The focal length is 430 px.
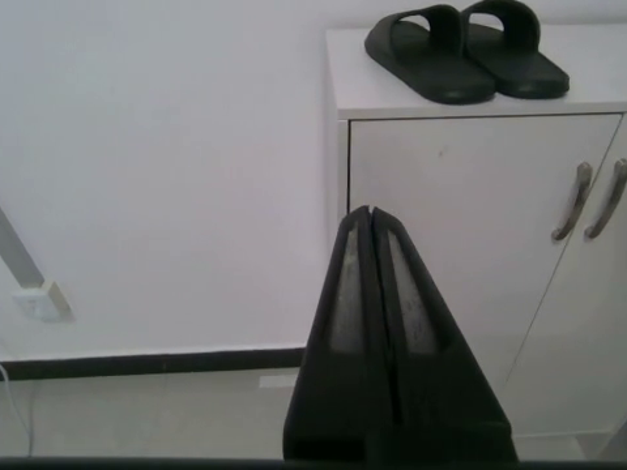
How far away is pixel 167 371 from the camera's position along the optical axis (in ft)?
2.995

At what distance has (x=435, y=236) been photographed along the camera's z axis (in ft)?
1.342

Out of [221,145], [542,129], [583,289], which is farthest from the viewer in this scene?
[221,145]

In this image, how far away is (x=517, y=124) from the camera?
34.4 cm

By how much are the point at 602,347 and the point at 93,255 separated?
784 mm

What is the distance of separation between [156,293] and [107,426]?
0.298 m

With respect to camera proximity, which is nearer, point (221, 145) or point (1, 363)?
point (221, 145)

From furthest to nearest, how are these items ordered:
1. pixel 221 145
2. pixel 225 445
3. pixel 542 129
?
pixel 225 445 > pixel 221 145 > pixel 542 129

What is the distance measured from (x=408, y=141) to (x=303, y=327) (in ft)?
1.870

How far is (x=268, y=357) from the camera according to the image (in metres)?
0.909

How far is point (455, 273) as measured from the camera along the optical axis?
440 millimetres

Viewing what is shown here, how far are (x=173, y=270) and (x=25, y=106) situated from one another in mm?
323

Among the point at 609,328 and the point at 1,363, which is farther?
the point at 1,363

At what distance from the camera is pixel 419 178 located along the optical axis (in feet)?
1.210

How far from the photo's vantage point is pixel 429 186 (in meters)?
0.374

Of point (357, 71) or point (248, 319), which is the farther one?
point (248, 319)

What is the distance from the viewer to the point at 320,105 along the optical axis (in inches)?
23.37

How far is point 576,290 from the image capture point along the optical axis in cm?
46.2

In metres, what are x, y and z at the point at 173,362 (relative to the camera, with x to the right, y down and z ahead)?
(-0.293, 0.267, 0.898)

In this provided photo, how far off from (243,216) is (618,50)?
53.5 cm

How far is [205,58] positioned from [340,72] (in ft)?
0.829

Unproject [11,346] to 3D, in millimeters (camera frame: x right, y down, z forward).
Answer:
(-594, 220, 854)

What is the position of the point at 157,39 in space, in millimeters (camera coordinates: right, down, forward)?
(-198, -248, 549)
